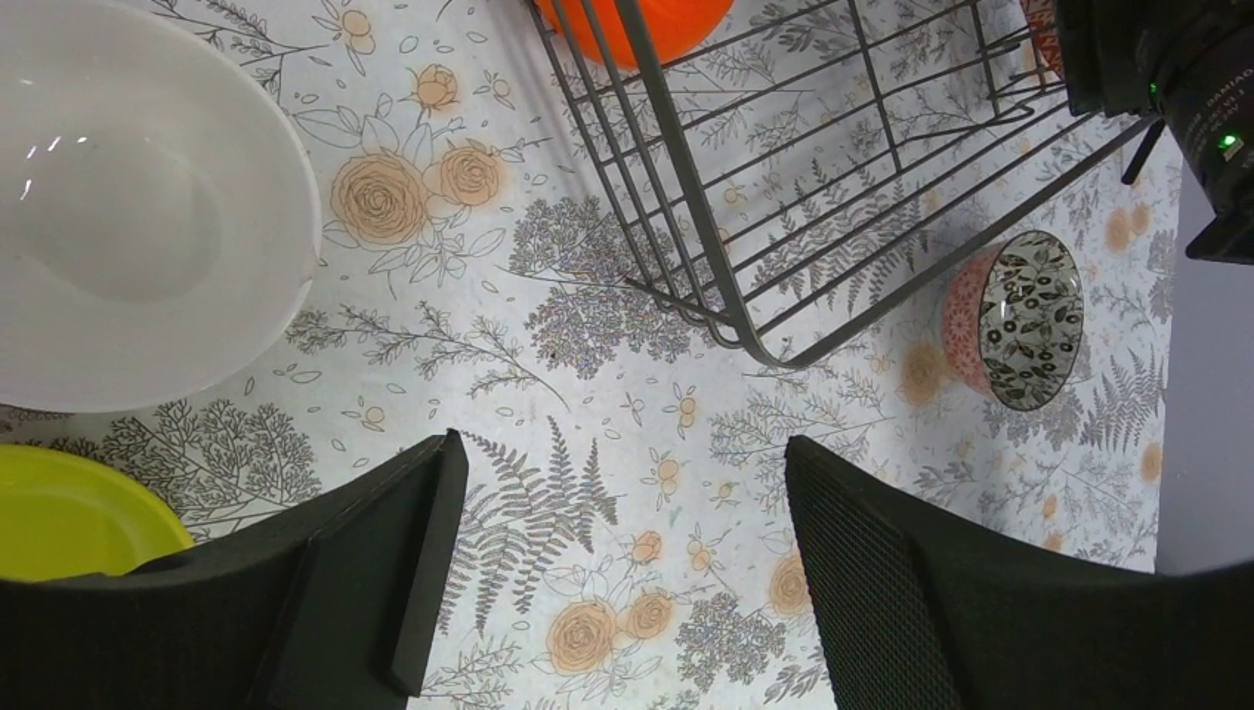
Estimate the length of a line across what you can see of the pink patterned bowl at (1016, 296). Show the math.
Real size ≈ 11.2 cm
Edges: (1013, 238), (1013, 408)
Size in the image = 408 − 238 = 170 px
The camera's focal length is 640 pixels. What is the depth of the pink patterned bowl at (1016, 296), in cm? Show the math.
Distance from the camera = focal length × real size ÷ size in the image = 640 × 11.2 ÷ 170 = 42.2 cm
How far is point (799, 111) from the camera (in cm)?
37.7
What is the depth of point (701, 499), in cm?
36.5
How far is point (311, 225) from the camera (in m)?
0.204
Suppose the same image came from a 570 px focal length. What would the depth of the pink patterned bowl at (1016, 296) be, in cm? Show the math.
Distance from the camera = focal length × real size ÷ size in the image = 570 × 11.2 ÷ 170 = 37.6 cm
